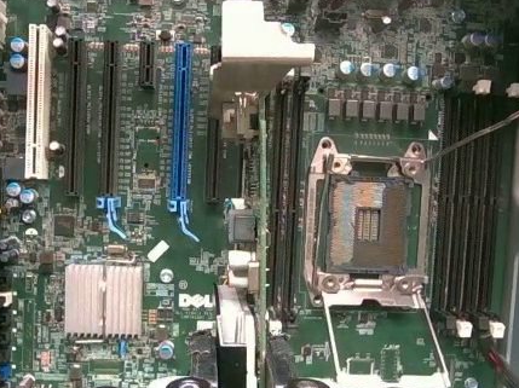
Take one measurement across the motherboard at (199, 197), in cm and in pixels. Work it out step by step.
Physical size ~ 30.4 cm
Endpoints: (3, 197), (505, 197)
Size in pixels = 505 - 3 = 502 px
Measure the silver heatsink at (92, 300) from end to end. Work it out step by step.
Physical size ~ 4.4 cm
Endpoints: (65, 300), (142, 300)
Size in pixels = 142 - 65 = 77 px
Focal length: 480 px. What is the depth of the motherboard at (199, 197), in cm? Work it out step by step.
Depth = focal length * physical size / size in pixels = 480 * 30.4 / 502 = 29.1 cm
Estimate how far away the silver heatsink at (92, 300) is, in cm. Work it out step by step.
Depth = focal length * physical size / size in pixels = 480 * 4.4 / 77 = 27.4 cm
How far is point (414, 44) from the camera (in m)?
0.287
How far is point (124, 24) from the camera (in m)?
0.277
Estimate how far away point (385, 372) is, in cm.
29.8
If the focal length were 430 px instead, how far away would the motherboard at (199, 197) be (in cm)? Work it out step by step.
Depth = focal length * physical size / size in pixels = 430 * 30.4 / 502 = 26.0 cm
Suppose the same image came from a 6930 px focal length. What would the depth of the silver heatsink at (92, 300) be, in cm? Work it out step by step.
Depth = focal length * physical size / size in pixels = 6930 * 4.4 / 77 = 396.0 cm
